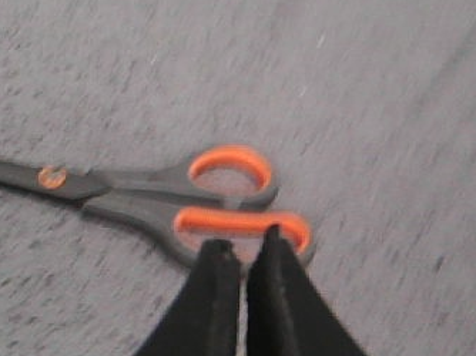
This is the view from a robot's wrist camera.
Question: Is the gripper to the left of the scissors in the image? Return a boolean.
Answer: false

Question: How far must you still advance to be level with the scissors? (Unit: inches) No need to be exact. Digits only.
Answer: 7

